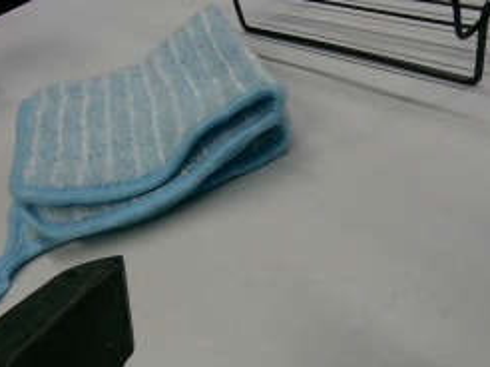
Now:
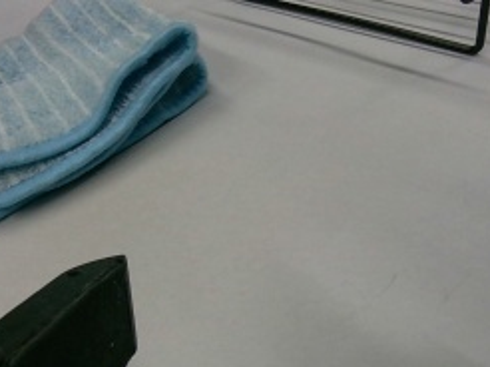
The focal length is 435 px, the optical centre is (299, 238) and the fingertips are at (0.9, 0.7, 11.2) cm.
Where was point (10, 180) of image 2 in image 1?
[75, 215]
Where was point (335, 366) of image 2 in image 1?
out of view
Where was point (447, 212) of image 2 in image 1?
[447, 235]
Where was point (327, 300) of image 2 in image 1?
[332, 317]
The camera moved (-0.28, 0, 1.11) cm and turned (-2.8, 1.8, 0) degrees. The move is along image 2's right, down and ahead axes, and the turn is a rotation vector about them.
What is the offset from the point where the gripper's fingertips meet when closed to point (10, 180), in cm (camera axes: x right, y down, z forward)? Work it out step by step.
Match in image 1: (75, 215)
Lens distortion: too large to triangulate
Depth by eye ≈ 20.6 cm
Right of the camera = (x - centre x) · depth / focal length = (10 - 299) · 20.6 / 435 = -13.7 cm
Down from the camera = (y - centre y) · depth / focal length = (180 - 238) · 20.6 / 435 = -2.7 cm
From the fingertips = (right, down, depth) - fingertips = (-13.7, -2.7, 20.6) - (0.9, 0.7, 11.2) = (-14.6, -3.4, 9.4) cm
Between the fingers? no
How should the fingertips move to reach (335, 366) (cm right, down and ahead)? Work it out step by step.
Match in image 1: out of view, so can't triangulate
Depth by eye ≈ 13.8 cm
Right of the camera = (x - centre x) · depth / focal length = (335 - 299) · 13.8 / 435 = 1.1 cm
Down from the camera = (y - centre y) · depth / focal length = (366 - 238) · 13.8 / 435 = 4.1 cm
From the fingertips = (right, down, depth) - fingertips = (1.1, 4.1, 13.8) - (0.9, 0.7, 11.2) = (0.2, 3.4, 2.6) cm
Between the fingers? no
